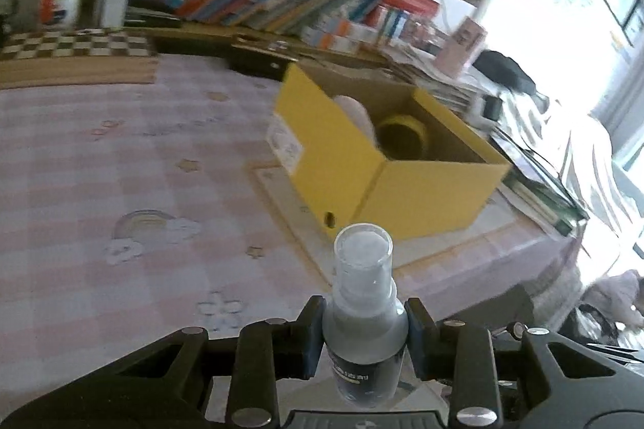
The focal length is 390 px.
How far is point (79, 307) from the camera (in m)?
0.23
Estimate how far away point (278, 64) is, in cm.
67.1
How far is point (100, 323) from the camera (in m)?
0.23
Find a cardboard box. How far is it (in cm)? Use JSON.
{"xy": [344, 178], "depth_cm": 38.2}
